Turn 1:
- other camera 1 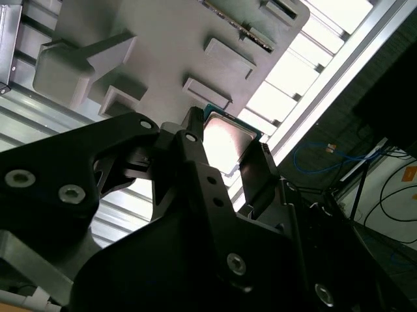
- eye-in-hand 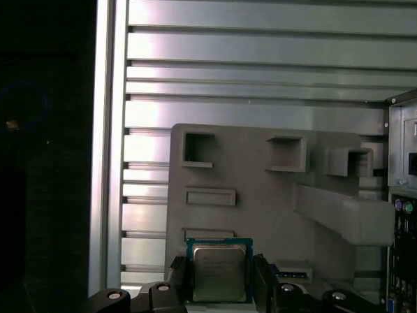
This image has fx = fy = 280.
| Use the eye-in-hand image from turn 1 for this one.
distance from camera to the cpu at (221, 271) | 14.9 cm |
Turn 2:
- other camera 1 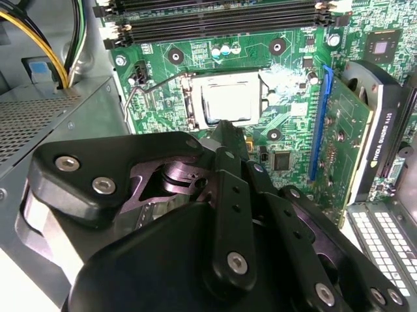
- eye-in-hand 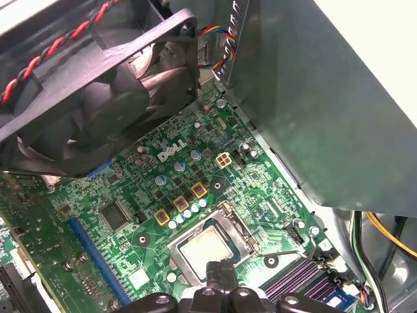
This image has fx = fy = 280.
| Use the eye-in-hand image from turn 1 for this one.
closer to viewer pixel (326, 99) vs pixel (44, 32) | Pixel (326, 99) |
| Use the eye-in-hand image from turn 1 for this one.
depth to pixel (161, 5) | 32.2 cm |
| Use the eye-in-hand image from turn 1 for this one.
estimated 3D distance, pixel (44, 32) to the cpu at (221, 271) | 138.2 cm |
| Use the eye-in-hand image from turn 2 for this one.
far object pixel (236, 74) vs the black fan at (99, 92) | Pixel (236, 74) |
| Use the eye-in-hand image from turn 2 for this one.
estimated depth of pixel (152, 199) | 23.0 cm |
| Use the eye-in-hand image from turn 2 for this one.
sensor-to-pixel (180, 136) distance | 23.7 cm |
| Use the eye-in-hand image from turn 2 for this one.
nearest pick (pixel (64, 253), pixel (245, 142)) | Pixel (64, 253) |
